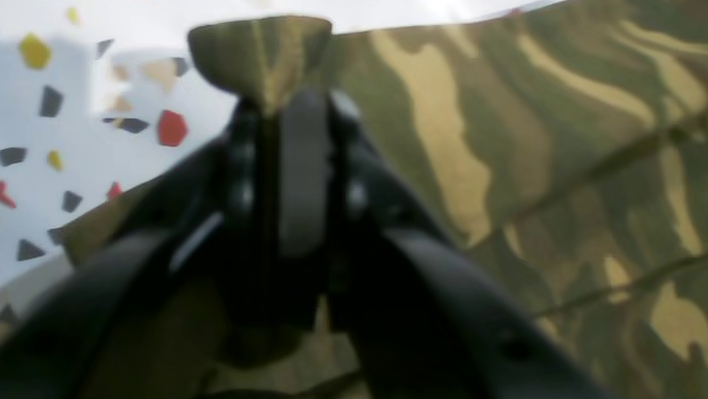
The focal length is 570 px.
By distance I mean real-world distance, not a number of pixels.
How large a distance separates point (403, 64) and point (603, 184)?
87 mm

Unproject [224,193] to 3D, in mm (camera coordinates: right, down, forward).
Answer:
(-22, -1, 93)

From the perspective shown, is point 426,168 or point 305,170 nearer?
point 305,170

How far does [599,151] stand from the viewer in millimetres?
218

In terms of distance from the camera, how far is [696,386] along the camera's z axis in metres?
0.224

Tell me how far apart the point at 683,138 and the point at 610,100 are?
1.30 inches

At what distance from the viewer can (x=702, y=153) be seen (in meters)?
0.230

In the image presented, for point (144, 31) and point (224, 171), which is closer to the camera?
point (224, 171)

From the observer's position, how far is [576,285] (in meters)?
0.217

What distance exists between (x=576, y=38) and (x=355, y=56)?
0.292ft

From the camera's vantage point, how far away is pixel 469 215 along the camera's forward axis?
20.6cm

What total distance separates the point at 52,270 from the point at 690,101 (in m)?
0.253

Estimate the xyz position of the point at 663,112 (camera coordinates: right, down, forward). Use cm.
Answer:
(11.6, -3.3, 22.6)

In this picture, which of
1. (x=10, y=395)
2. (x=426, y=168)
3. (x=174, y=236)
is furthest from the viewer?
(x=426, y=168)

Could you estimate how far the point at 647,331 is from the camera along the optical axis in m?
0.221

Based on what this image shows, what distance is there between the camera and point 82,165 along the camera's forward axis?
0.692 ft

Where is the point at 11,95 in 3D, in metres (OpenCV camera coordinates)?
(-0.134, -0.041, 0.205)

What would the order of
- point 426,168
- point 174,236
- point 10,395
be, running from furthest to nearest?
point 426,168 > point 174,236 > point 10,395

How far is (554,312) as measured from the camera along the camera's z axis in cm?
21.5

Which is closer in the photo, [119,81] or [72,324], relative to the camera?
[72,324]

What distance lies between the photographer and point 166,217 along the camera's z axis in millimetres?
86

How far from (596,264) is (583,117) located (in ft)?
0.177

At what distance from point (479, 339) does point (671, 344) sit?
189 mm
